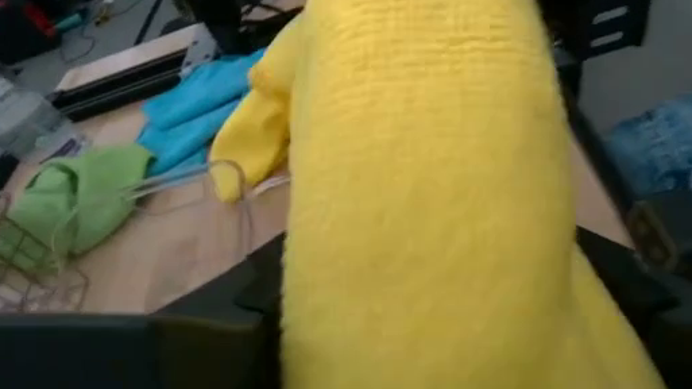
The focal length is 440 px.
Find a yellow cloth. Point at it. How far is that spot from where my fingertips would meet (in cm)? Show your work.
Where the fingertips would meet: pixel (425, 229), depth ≈ 11.0 cm
Yellow cloth: pixel (445, 297), depth ≈ 5.7 cm
Ahead = object depth - fingertip depth = 5.7 - 11.0 = -5.3 cm
Right of the fingertips ≈ -0.2 cm
Down from the fingertips ≈ 0.0 cm
Total distance = √(ahead² + right² + down²) = √((-5.3)² + (-0.2)² + 0.0²) = 5.3 cm
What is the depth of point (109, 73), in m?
0.718
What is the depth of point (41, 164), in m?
0.581
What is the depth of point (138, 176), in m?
0.497
